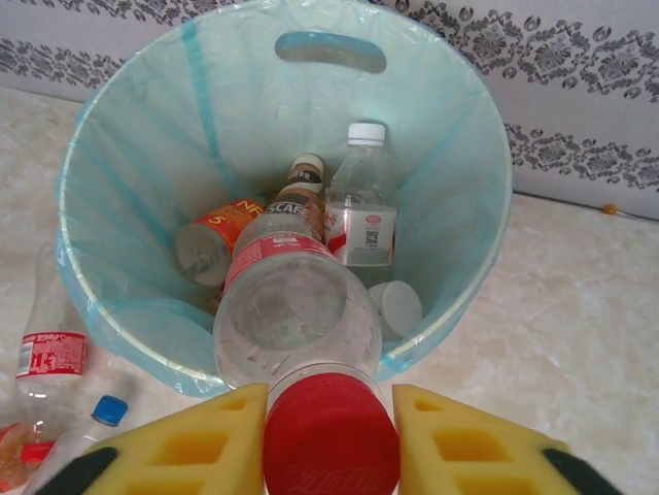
How far off is the bin at pixel (135, 144) from the surface at (376, 202)?
19.7 centimeters
Find the distance between the bin at pixel (135, 144) and the camera.
28.6 centimeters
Range to the surface at (19, 158)?
60.7 centimeters
How far off is the surface at (581, 90) from whoever took this picture?
40.8 centimeters
Could you check if the surface at (230, 77) is closer to the camera than 22 centimeters? Write 1 for yes and 0 for no.
0
What's the depth of the surface at (376, 202) in this frame?
36.0 centimeters
Estimate the distance from the camera to the surface at (483, 291).
50.4 centimeters
From the viewpoint of this shot, is the surface at (21, 84) under 100 centimeters away? Write 1 for yes and 0 for no.
1
